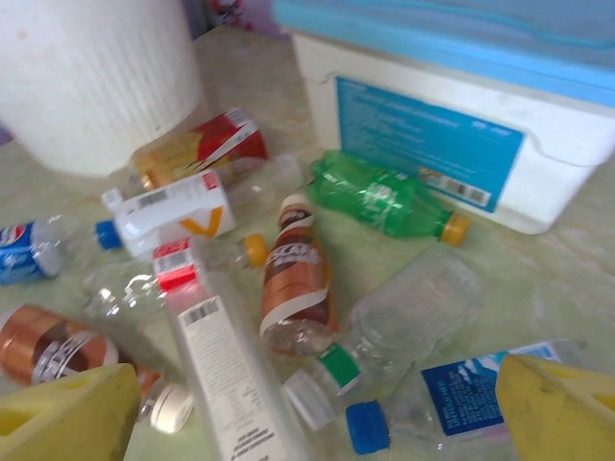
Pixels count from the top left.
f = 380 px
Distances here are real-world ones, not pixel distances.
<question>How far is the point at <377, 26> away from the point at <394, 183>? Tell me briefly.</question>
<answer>Approximately 5.1 inches.</answer>
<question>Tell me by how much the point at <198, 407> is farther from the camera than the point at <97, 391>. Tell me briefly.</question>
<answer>Just about 6.4 inches.</answer>
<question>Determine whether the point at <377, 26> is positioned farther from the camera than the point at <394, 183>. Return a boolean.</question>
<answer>False</answer>
